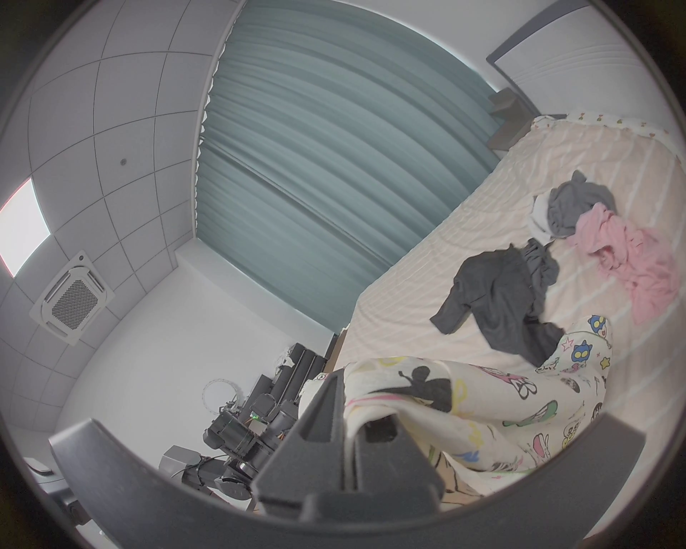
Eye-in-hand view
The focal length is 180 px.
Am I right that the spot at pixel (432, 153) is closer to the camera than the spot at pixel (279, 286), or not?
(A) No (B) Yes
B

I'd like the distance from the camera to the spot at pixel (220, 375).
(A) 2.04 m (B) 1.37 m
A

I'd like the distance from the camera to the spot at pixel (472, 213).
(A) 0.82 m (B) 0.48 m
A

Let me know the depth of the spot at pixel (184, 263).
(A) 4.80 m (B) 2.37 m (C) 3.37 m (D) 1.67 m
B

